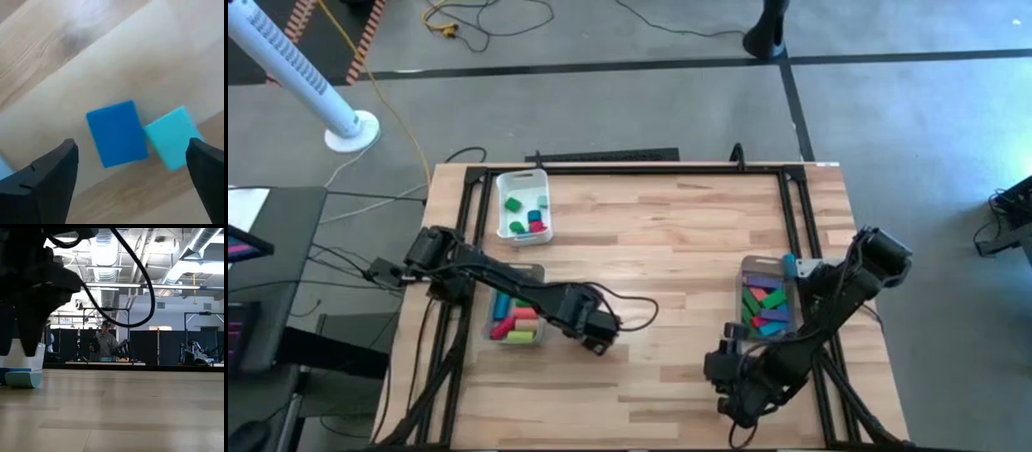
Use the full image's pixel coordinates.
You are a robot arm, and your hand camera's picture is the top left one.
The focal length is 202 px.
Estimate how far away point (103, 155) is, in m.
0.13
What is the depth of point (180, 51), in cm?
13.1
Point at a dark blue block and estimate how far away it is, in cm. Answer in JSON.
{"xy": [116, 133], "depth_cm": 12.9}
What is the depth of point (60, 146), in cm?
9.4
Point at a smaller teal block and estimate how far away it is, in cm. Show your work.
Pixel: (172, 137)
Edges: (156, 150), (195, 127)
Size in the image = sqrt((195 - 156)^2 + (150 - 127)^2) = 45 px
Real size: about 2.9 cm
Depth = focal length * real size / size in the image = 202 * 2.9 / 45 = 13.0 cm
